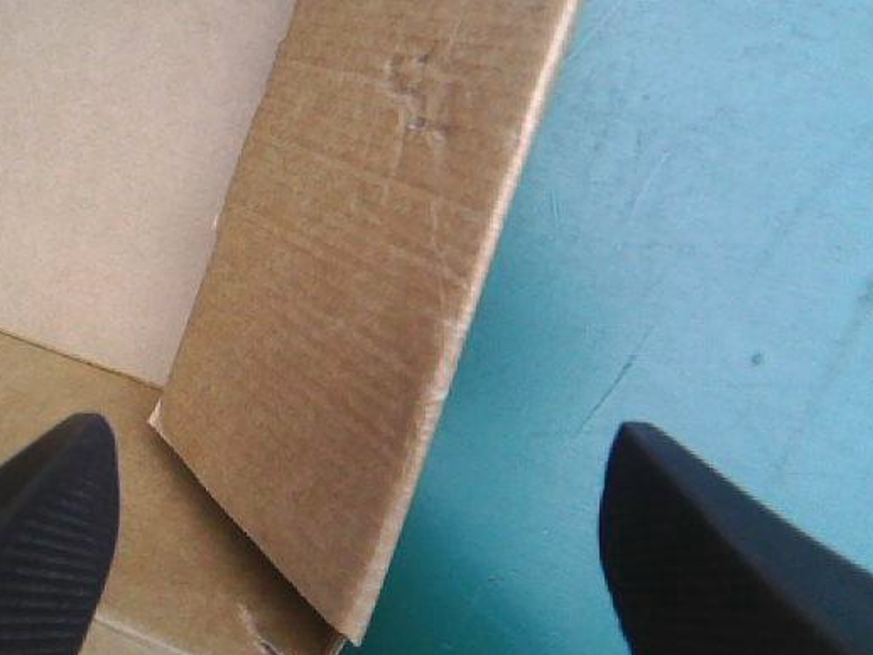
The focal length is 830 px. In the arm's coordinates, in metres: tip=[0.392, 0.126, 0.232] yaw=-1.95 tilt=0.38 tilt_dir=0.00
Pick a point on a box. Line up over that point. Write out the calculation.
Box: pixel (46, 68)
Where the gripper would land: (389, 414)
Error right in the picture ~ -0.128 m
Error up in the picture ~ 0.092 m
Picture right, in the arm's axes = (cos(yaw), sin(yaw)) = (cos(-1.95), sin(-1.95)) = (-0.370, -0.929)
Picture up, in the arm's axes = (-sin(yaw), cos(yaw)) = (0.929, -0.370)
Move = error right * picture right + error up * picture up = -0.128 * (-0.370, -0.929) + 0.092 * (0.929, -0.370) = (0.133, 0.085) m
New position = tip + move = (0.392, 0.126) + (0.133, 0.085) = (0.525, 0.211) m
Length of the move = sqrt(0.133**2 + 0.085**2) = 0.158 m
Lined up before moving (within 0.02 m)? 0.158 >= 0.02, so no
